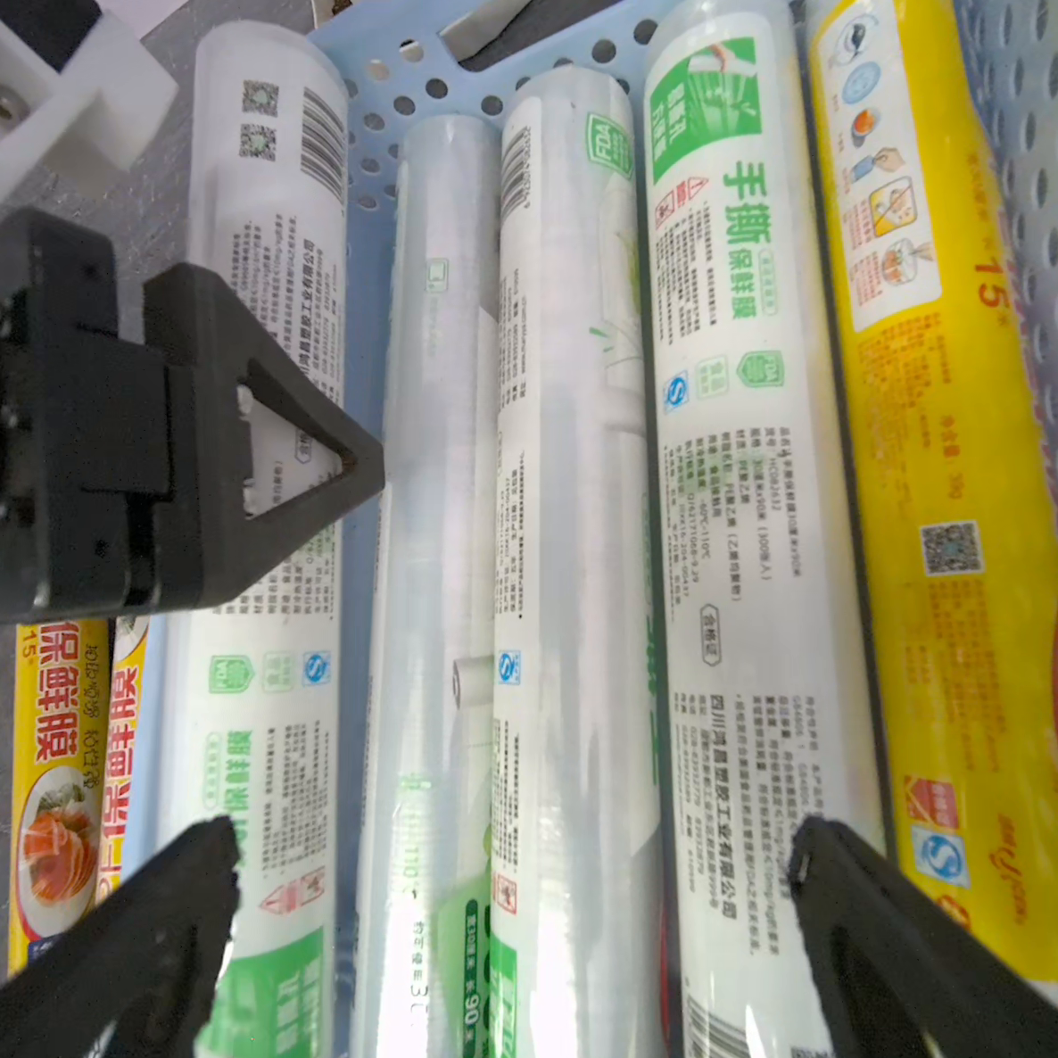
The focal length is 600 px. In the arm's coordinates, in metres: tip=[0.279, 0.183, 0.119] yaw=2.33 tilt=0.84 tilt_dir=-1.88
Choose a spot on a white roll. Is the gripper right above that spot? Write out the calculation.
White roll: pixel (573, 704)
Going straight down, the gripper lands at: (630, 801)
Error right in the image ≈ -0.013 m
Error up in the image ≈ 0.022 m
Image right, in the arm's axes = (cos(yaw), sin(yaw)) = (cos(2.33), sin(2.33)) = (-0.688, 0.725)
Image up, in the arm's axes = (-sin(yaw), cos(yaw)) = (-0.725, -0.688)
Move = error right × image right + error up × image up = -0.013 × (-0.688, 0.725) + 0.022 × (-0.725, -0.688) = (-0.007, -0.025) m
Goal = tip + move = (0.279, 0.183) + (-0.007, -0.025) = (0.272, 0.158) m
Distance to move = √((-0.007)² + (-0.025)²) = 0.026 m
Lined up (within 0.02 m)? 0.026 ≥ 0.02, so no
